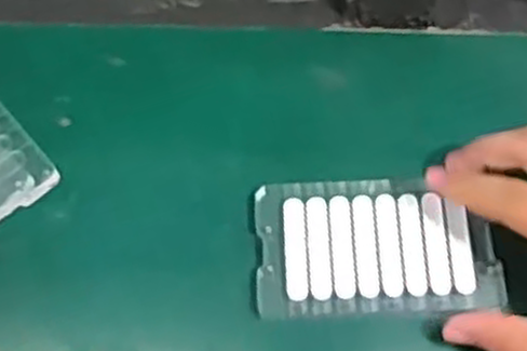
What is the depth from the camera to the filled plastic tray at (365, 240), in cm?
42.7
